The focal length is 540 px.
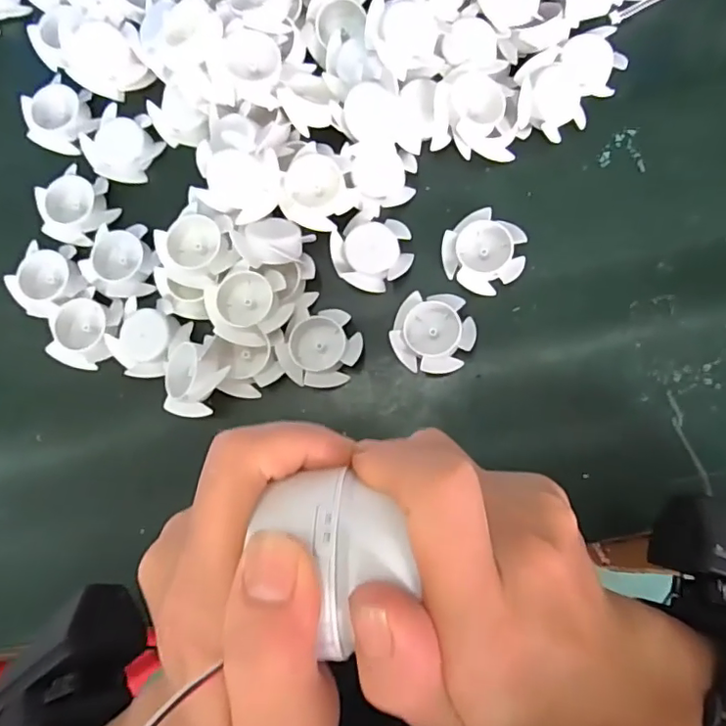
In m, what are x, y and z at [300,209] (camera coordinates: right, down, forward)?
(-0.029, -0.076, 0.276)

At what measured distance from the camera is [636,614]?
0.181 metres

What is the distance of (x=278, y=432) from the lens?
159 mm

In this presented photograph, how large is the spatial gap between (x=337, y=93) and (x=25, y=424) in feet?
0.765

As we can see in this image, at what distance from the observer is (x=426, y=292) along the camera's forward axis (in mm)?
280

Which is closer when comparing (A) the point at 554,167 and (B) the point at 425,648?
(B) the point at 425,648

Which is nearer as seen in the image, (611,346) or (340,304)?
(611,346)

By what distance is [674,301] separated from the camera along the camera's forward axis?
0.828 feet

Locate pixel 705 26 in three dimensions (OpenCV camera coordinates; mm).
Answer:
(203, -199, 302)

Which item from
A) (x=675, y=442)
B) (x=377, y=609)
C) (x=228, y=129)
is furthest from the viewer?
(x=228, y=129)

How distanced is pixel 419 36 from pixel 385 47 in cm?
1.8

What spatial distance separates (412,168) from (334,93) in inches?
2.18

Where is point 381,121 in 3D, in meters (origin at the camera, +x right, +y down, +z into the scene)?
(0.010, -0.121, 0.274)

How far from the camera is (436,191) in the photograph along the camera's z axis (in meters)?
0.289

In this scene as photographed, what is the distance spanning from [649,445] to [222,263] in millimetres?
225

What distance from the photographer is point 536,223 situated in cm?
27.6

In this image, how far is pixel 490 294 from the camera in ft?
0.895

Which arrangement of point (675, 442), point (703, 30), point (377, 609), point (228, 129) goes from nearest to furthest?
point (377, 609)
point (675, 442)
point (228, 129)
point (703, 30)

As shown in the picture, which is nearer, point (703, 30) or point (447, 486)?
point (447, 486)

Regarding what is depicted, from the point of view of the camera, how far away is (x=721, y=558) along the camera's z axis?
0.174m

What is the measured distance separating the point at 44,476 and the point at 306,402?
0.460 feet

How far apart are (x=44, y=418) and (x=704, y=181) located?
36.0cm

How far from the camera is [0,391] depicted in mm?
306
